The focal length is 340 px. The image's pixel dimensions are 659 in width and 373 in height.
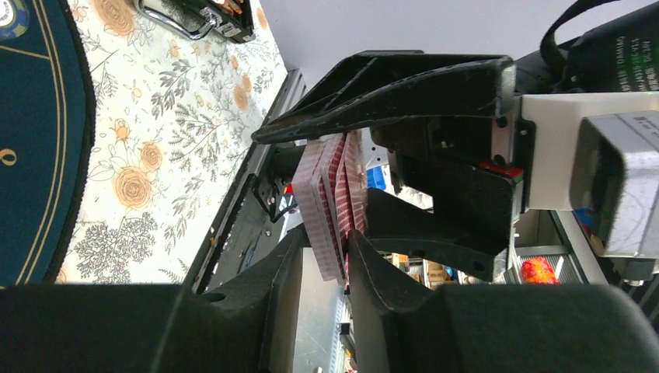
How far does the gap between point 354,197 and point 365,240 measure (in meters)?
0.050

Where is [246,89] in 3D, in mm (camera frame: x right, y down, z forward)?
(-140, -166, 552)

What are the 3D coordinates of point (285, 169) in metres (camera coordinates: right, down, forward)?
(-0.080, -0.037, 0.589)

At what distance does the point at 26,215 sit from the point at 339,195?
0.734ft

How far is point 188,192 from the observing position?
38.7 cm

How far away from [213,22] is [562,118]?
0.413 meters

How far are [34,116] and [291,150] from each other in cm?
38.6

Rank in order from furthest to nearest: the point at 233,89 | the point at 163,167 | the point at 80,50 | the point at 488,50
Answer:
1. the point at 488,50
2. the point at 233,89
3. the point at 163,167
4. the point at 80,50

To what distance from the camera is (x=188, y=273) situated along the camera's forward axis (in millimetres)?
369

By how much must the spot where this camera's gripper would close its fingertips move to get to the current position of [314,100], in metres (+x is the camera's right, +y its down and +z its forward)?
(-0.007, -0.068, 0.036)

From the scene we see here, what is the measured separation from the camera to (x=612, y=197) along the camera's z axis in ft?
0.363

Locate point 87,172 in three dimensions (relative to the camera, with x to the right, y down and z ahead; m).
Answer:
(-0.198, -0.014, 0.269)

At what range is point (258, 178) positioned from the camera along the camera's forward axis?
53.6 cm

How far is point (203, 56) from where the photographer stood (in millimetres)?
448

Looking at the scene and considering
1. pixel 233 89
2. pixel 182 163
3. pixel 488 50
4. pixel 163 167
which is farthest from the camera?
pixel 488 50

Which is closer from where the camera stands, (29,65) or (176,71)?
(29,65)

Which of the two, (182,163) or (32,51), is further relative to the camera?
(182,163)

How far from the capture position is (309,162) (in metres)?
0.149

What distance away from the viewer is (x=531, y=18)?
673 millimetres

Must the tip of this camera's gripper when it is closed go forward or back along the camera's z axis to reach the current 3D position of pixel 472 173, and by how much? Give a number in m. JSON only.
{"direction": "forward", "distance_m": 0.020}

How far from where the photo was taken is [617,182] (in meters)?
0.107

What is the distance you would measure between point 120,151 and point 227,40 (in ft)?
0.932

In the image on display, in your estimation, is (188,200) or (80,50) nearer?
(80,50)

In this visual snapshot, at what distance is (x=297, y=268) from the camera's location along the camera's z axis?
0.400 feet

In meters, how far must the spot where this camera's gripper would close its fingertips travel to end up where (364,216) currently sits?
0.053

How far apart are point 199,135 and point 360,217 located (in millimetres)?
310

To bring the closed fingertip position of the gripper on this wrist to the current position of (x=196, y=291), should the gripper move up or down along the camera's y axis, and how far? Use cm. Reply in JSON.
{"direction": "down", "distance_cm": 9.7}
